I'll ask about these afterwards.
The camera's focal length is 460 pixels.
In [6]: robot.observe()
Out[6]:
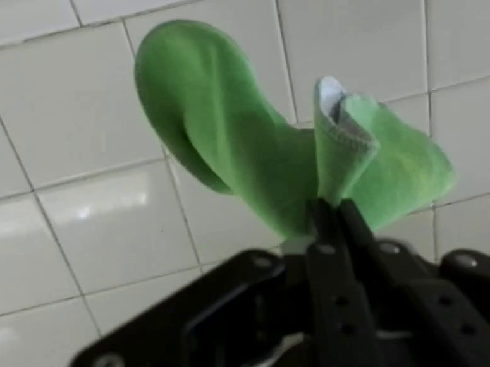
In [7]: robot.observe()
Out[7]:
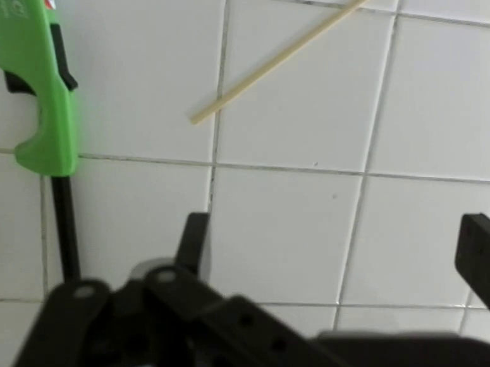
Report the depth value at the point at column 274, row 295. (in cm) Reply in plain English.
Maybe 35.8 cm.

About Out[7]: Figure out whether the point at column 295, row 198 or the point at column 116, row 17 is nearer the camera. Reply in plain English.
Closer: the point at column 116, row 17

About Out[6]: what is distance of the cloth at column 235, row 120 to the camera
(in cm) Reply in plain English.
Roughly 17.8 cm.

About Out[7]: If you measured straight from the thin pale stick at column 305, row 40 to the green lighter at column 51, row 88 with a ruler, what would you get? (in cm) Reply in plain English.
Somewhere around 15.7 cm.

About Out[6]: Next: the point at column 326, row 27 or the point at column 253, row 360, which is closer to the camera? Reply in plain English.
The point at column 253, row 360 is closer to the camera.

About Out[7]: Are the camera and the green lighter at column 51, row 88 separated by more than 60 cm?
no

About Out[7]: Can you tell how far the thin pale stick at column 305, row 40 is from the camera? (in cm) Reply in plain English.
Roughly 29.8 cm from the viewpoint.

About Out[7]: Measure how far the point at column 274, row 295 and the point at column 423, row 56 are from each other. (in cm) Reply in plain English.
Around 20.4 cm.

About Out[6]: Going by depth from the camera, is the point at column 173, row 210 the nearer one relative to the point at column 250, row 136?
no

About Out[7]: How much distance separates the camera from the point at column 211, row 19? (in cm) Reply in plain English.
Looks like 28.8 cm.

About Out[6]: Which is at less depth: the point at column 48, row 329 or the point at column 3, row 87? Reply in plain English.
The nearer one is the point at column 3, row 87.

